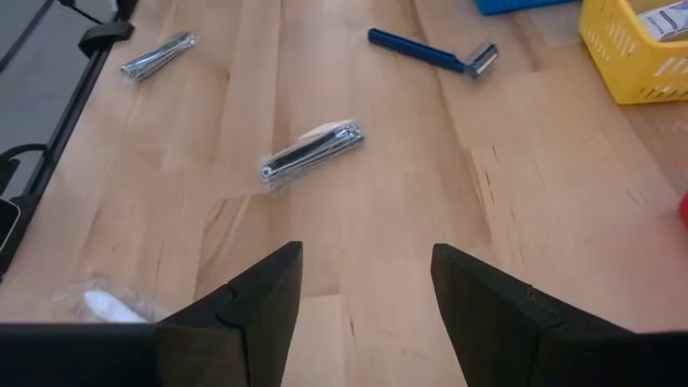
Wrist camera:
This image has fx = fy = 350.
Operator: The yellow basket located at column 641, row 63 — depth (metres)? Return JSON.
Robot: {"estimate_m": 0.207}
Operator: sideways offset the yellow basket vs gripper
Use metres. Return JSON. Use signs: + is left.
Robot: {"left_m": -0.169}
